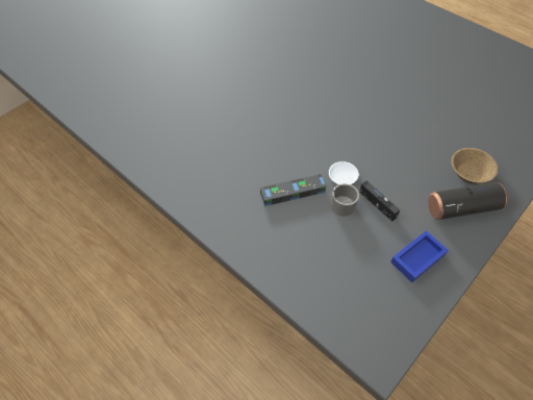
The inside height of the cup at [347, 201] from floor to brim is 3.6 cm.
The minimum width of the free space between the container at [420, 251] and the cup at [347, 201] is 11.8 cm.
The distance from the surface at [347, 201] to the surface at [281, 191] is 13.0 cm.
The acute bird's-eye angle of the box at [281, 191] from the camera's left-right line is 15°.
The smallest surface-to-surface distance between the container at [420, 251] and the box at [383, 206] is 5.8 cm.
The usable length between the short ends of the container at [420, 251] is 7.4 cm.
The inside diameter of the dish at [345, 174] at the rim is 5.6 cm.
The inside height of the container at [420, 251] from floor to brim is 1.3 cm.
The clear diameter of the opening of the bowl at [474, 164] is 8.3 cm.
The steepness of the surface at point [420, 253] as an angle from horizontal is 0°.
